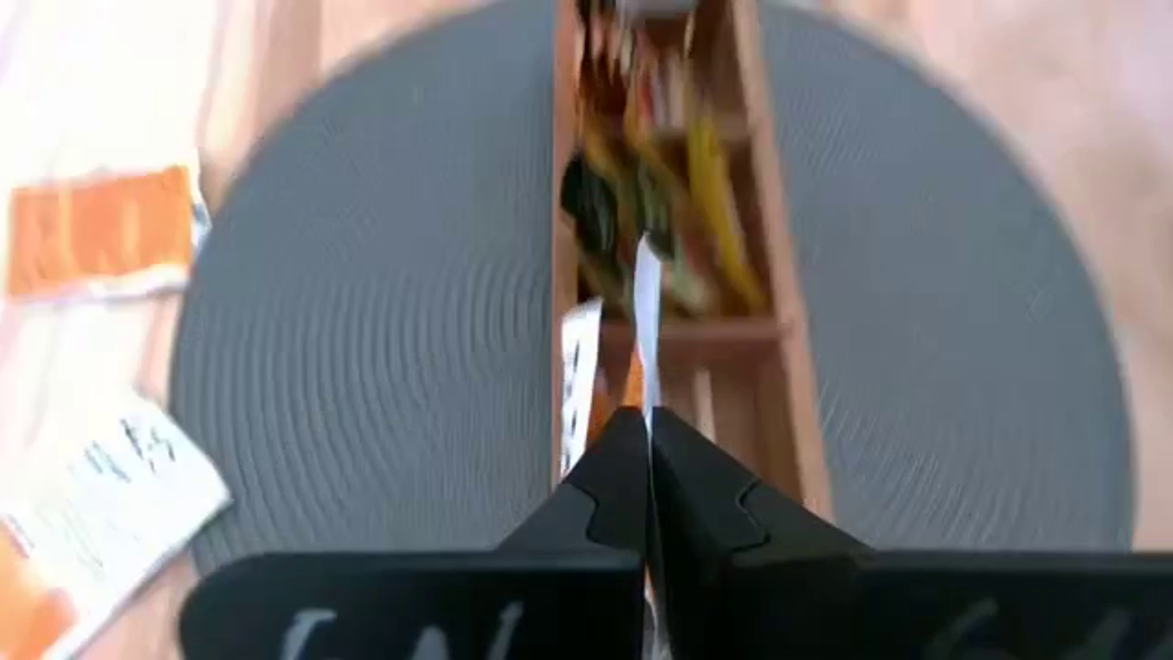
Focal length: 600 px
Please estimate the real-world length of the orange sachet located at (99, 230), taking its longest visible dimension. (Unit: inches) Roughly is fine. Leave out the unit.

3

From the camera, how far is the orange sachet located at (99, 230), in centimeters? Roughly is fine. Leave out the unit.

24

